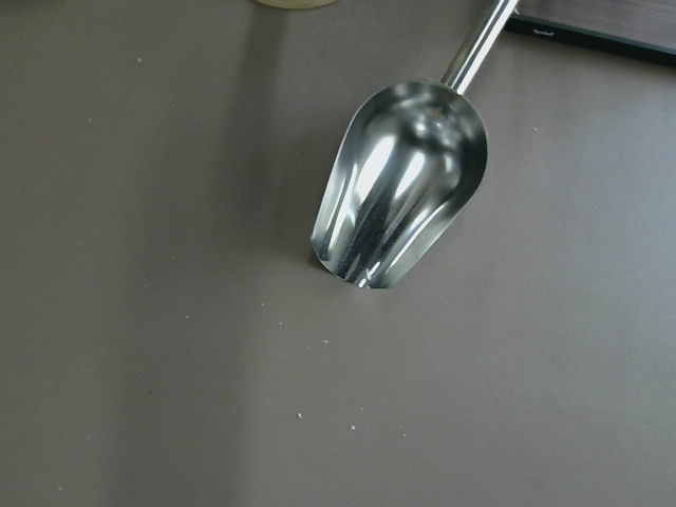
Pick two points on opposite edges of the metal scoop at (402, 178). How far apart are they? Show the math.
Actual size ≈ 20.2 cm
Edges: (356, 283), (464, 40)
Apparent size = sqrt((464 - 356)^2 + (283 - 40)^2) = 266 px
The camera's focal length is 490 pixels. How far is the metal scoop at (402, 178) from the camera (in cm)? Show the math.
Distance = focal length * actual size / apparent size = 490 * 20.2 / 266 = 37.2 cm
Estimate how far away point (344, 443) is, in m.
0.357
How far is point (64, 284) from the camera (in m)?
0.348
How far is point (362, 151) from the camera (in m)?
0.338
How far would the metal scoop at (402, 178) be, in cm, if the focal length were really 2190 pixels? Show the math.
Distance = focal length * actual size / apparent size = 2190 * 20.2 / 266 = 166.3 cm
